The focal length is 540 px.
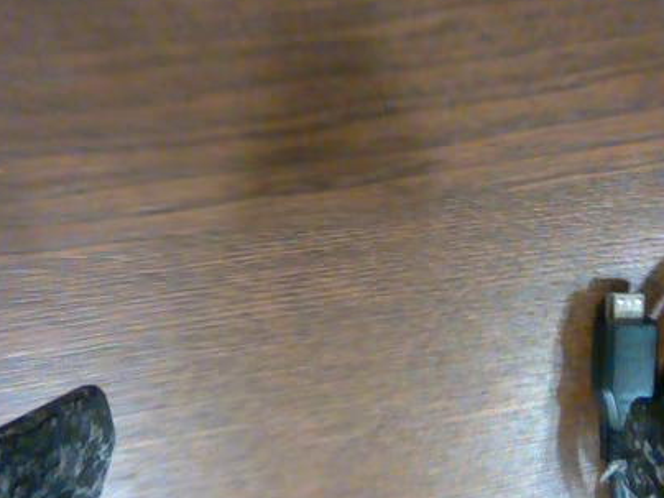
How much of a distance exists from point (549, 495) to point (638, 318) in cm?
6.0

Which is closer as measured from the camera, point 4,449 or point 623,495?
point 4,449

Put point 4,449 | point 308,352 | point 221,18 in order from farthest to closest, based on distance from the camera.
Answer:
point 308,352 → point 221,18 → point 4,449

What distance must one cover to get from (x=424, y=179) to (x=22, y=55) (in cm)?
9.4

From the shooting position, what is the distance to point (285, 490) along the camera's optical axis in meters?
0.149

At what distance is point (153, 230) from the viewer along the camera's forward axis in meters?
0.130

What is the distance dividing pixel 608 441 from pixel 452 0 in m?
0.119

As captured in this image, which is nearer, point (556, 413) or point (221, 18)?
point (221, 18)

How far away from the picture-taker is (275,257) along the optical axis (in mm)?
132

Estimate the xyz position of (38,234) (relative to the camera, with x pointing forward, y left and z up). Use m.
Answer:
(0.130, 0.068, 0.004)

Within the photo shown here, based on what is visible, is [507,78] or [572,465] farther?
[572,465]

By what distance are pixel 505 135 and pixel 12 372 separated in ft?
0.441

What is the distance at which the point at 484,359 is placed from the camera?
14.1cm

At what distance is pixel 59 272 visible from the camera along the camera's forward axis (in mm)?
133

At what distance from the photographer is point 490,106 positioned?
0.124m

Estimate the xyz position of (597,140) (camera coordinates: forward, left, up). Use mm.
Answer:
(126, -66, 27)

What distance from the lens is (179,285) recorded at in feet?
0.439

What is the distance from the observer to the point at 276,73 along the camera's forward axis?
0.121 m

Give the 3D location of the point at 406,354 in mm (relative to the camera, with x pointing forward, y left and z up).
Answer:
(140, -20, -27)

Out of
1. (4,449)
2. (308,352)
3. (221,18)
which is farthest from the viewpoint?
(308,352)

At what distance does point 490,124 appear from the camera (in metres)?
0.125

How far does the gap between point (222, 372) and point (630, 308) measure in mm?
106

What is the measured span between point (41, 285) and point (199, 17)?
0.073 metres
